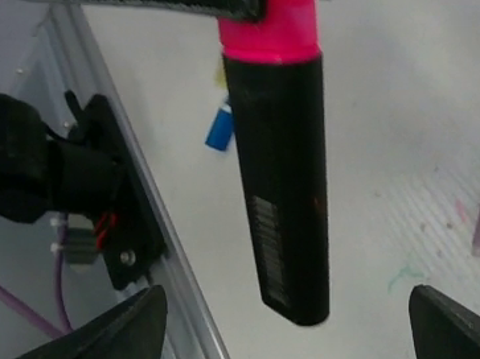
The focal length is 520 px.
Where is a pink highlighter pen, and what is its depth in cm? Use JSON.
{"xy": [271, 53], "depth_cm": 10.6}
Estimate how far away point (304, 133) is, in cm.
11.6
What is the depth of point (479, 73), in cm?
28.6
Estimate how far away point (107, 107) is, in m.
0.507
